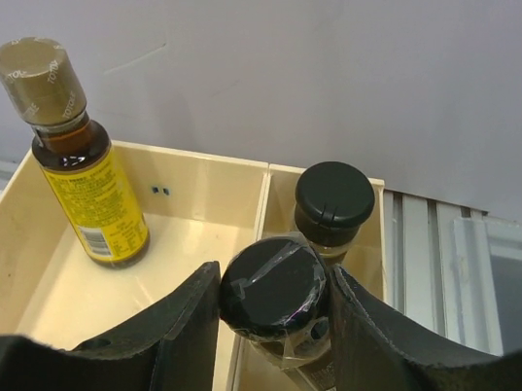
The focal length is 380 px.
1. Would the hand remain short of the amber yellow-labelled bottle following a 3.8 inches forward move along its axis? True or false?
False
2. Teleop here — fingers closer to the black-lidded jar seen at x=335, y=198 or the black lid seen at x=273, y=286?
the black lid
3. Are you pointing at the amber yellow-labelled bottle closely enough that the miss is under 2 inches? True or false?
False
